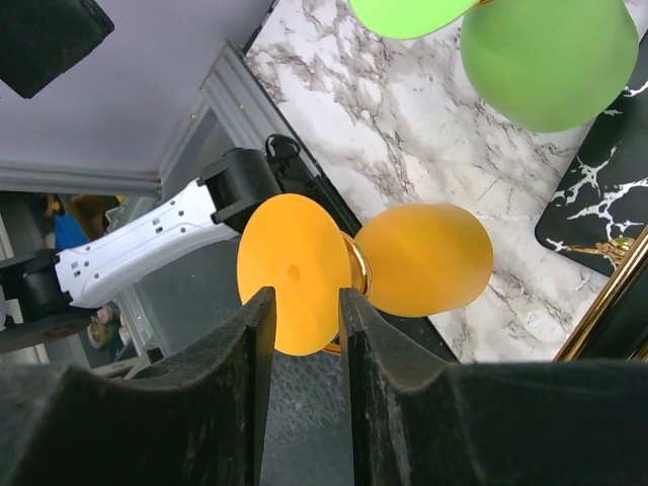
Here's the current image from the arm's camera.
the spot at (3, 244)/the spot at (17, 74) farther from lens: The spot at (3, 244).
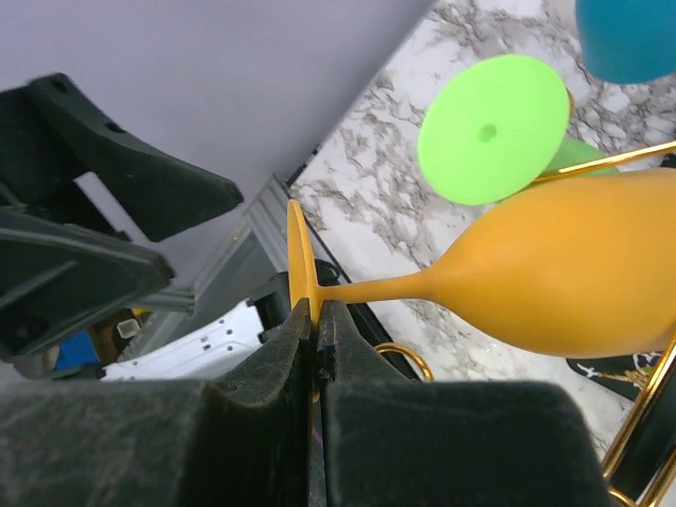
the spot at (218, 400)/the spot at (481, 167) farther from lens: The spot at (481, 167).
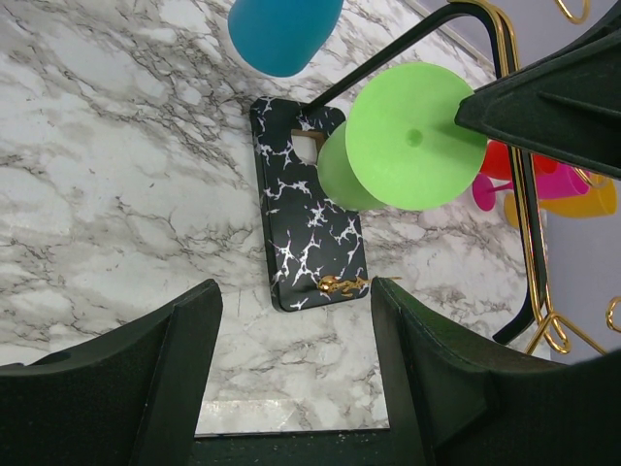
the spot at (84, 35)/the spot at (332, 67) farther from lens: The spot at (332, 67).
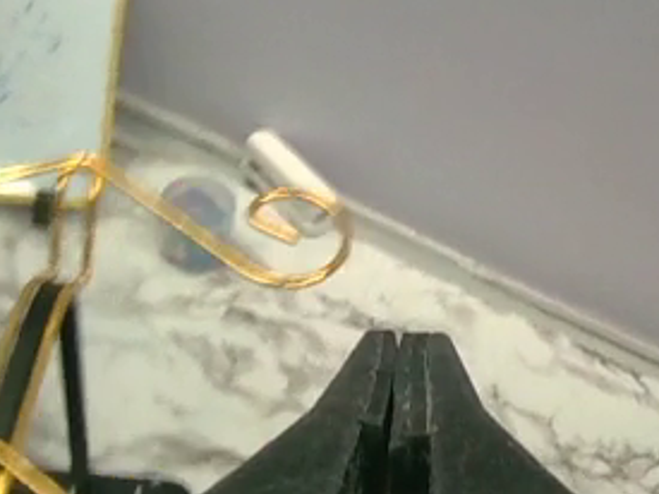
the spot at (629, 209)/the spot at (13, 420) farther from lens: The spot at (629, 209).
